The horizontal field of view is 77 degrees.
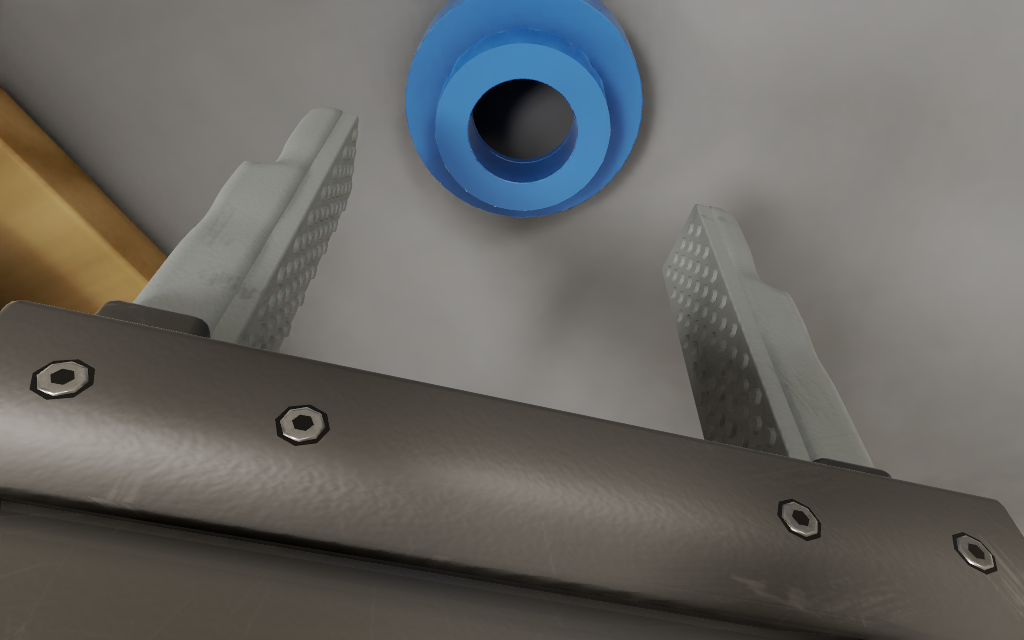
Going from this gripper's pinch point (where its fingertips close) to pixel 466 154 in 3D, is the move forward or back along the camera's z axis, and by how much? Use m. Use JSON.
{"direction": "forward", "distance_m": 0.031}

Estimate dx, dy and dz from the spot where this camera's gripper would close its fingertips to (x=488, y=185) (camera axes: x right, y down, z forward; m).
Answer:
(-0.009, -0.010, 0.036)

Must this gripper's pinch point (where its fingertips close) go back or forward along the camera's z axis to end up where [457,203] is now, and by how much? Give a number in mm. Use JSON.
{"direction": "forward", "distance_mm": 74}

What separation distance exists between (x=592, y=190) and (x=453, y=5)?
66 millimetres

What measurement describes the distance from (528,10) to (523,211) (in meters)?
0.06

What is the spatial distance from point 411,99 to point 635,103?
64 mm

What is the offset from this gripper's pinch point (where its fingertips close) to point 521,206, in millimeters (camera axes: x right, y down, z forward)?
(0, -5, 41)

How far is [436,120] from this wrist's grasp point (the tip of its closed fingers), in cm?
4.2

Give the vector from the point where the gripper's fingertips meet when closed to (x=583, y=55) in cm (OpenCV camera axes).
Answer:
(1.7, -4.2, 2.1)

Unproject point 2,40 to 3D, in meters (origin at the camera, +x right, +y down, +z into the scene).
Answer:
(-0.152, -0.083, 0.193)

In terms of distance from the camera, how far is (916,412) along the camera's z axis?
28.3 centimetres

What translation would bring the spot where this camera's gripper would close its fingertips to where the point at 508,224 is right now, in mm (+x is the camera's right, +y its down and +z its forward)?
(-4, -5, 78)

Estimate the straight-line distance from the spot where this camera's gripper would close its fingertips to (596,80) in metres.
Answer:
0.04

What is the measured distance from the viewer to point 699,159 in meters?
0.21

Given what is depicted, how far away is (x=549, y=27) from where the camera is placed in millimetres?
171

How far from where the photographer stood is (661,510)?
63 millimetres

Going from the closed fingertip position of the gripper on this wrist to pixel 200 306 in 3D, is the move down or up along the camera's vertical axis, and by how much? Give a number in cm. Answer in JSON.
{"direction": "down", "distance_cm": 2.7}

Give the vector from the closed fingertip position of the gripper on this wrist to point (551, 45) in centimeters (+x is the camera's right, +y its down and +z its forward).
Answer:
(0.8, -4.1, 1.3)

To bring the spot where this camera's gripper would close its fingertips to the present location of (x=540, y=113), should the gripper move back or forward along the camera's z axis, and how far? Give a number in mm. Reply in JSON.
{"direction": "forward", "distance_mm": 52}

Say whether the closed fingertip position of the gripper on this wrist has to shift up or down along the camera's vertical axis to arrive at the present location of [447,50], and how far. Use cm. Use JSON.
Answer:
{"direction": "up", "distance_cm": 4.5}
